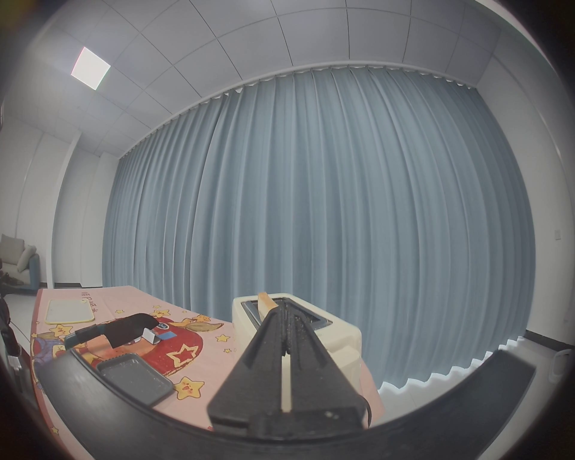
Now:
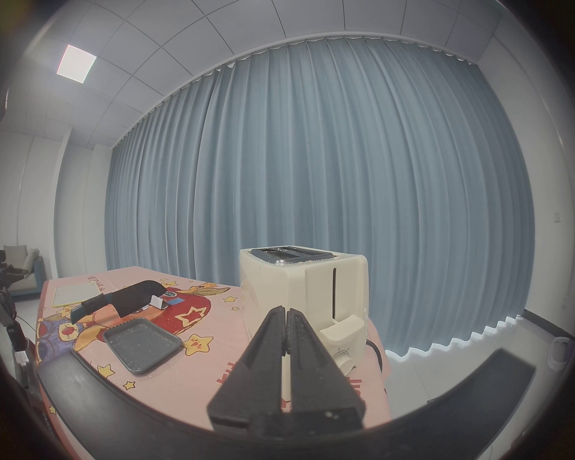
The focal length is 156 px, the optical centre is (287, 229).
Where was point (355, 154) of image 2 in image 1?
[357, 186]
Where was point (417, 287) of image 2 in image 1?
[416, 320]
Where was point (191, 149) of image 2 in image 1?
[195, 171]
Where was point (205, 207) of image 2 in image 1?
[204, 231]
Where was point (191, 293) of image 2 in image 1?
[184, 328]
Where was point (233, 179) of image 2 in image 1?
[233, 206]
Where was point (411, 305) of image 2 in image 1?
[410, 338]
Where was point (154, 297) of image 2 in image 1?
[146, 330]
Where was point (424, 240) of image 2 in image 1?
[424, 273]
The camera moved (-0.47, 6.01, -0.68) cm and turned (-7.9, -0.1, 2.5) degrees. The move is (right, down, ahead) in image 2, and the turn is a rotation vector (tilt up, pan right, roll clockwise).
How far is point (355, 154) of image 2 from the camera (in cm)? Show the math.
In image 1: (357, 186)
Lens distortion: too large to triangulate
Depth ≈ 85.3 cm
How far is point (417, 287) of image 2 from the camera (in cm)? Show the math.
In image 1: (416, 320)
Lens distortion: too large to triangulate
Depth ≈ 76.6 cm
